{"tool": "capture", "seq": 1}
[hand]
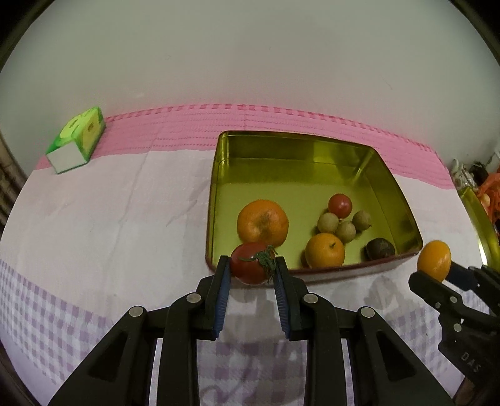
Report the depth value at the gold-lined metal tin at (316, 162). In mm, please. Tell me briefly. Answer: Depth: 275 mm.
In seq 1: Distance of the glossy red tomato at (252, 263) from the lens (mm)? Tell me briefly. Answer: Maybe 103 mm.
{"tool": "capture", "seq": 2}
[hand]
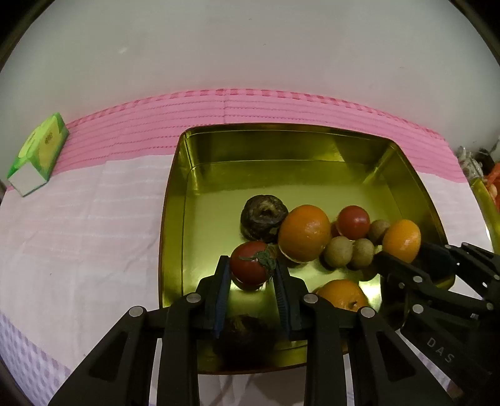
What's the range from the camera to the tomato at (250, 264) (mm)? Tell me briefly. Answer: It's about 103 mm away.
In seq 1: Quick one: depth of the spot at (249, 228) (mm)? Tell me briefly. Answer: I'd say 141 mm.
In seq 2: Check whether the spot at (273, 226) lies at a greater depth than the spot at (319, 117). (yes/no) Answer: no
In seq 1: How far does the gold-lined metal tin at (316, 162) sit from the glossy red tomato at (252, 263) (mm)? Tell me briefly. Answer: It comes to 223 mm.
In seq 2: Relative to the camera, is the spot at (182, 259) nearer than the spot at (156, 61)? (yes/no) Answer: yes
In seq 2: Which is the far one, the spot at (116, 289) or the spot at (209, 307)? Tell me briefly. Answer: The spot at (116, 289) lies farther out.
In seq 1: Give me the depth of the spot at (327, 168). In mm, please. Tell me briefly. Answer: Roughly 271 mm.
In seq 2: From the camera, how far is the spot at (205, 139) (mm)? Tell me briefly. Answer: 158 mm, roughly.
